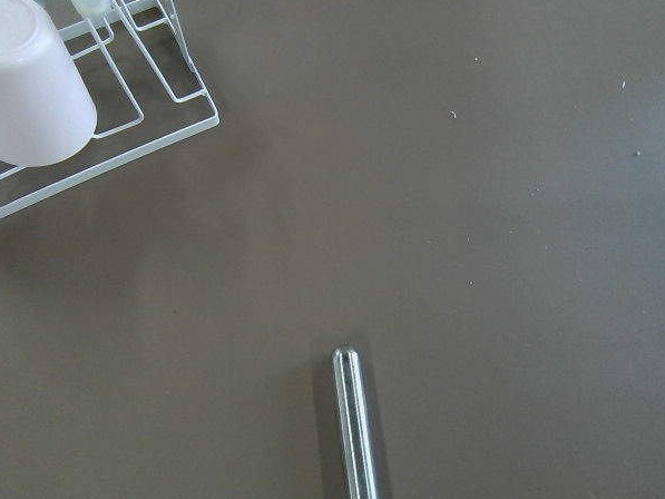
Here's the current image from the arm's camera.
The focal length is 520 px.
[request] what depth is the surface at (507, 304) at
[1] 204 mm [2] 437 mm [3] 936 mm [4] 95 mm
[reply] [2] 437 mm
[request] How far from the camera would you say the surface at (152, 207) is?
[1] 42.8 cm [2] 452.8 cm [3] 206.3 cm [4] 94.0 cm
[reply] [1] 42.8 cm
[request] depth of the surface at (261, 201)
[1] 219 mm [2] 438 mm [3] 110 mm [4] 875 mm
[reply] [2] 438 mm
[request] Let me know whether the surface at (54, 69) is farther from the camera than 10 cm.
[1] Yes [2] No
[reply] [1] Yes
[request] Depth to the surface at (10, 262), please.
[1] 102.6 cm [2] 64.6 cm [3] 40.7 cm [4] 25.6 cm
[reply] [3] 40.7 cm
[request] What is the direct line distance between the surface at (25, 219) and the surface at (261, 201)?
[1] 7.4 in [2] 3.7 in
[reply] [1] 7.4 in
